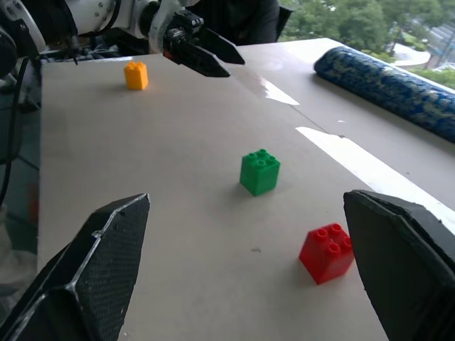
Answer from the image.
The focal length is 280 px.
(1) I'm curious how wide the green cube at x=259, y=165 is.
A) 0.019 m
B) 0.039 m
Solution: B
(2) Depth reading at the red cube at x=325, y=256?
A) 1.036 m
B) 0.209 m
C) 0.357 m
D) 0.608 m
Solution: B
(3) From the camera, how far is the green cube at x=259, y=165?
A) 0.470 m
B) 0.788 m
C) 0.167 m
D) 0.280 m
Solution: D
